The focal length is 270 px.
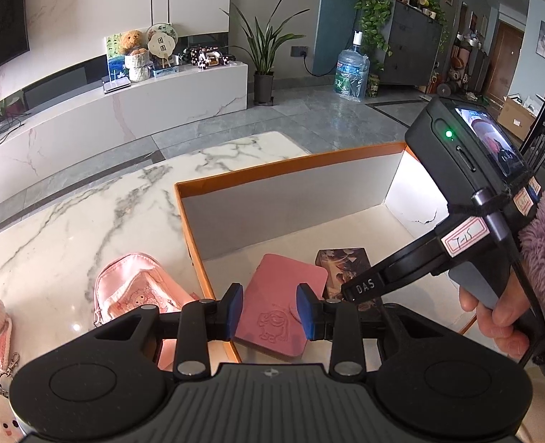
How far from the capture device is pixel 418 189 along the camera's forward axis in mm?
325

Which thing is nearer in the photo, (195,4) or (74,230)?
(74,230)

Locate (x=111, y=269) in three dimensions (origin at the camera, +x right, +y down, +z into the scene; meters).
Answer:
(-0.174, 0.051, 0.247)

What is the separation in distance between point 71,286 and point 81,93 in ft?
4.838

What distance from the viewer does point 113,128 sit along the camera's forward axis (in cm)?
118.0

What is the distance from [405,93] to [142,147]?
8.762 ft

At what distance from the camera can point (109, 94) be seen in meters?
1.062

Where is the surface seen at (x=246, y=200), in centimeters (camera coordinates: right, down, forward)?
(-2.6, -2.1, 26.7)

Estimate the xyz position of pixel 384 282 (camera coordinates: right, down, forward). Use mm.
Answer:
(67, 36, 147)

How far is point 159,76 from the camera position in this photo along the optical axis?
1224mm

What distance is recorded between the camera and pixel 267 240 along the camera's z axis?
0.334m

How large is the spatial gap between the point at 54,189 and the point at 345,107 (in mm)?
1959

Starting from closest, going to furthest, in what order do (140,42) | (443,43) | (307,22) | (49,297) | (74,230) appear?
(49,297)
(74,230)
(140,42)
(307,22)
(443,43)

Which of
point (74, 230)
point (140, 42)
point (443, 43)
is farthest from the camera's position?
point (443, 43)

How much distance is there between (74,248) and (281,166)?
0.304 m

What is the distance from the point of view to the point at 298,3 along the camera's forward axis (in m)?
1.502

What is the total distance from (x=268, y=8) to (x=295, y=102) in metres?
0.752

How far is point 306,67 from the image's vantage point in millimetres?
1989

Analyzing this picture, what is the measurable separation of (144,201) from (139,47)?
1.280 metres

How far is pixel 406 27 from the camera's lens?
69.82 inches

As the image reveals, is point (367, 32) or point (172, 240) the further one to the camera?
point (367, 32)

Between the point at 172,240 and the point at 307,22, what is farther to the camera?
the point at 307,22

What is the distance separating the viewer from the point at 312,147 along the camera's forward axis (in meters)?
1.350
